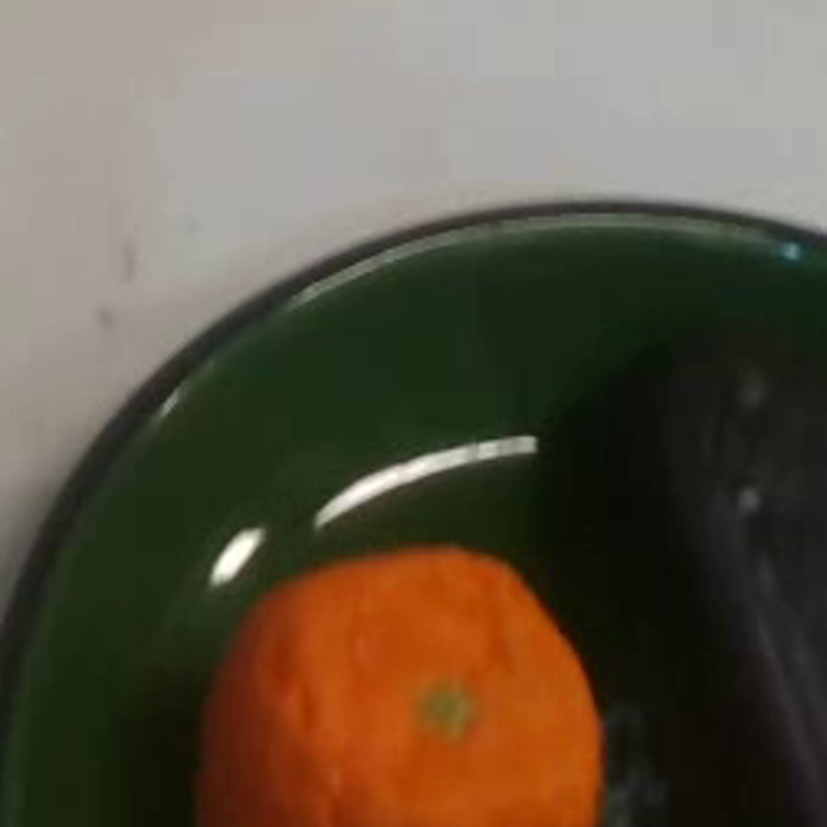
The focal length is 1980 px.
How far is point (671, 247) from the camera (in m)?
0.34
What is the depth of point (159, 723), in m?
0.33
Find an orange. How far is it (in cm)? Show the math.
Location: (402, 730)
Opposite edges: (197, 799), (597, 728)
Apparent size = sqrt((597 - 197)^2 + (799 - 728)^2) = 406 px
Actual size ≈ 6.0 cm
Distance = focal length * actual size / apparent size = 1980 * 6.0 / 406 = 29.3 cm
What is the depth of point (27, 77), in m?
0.38
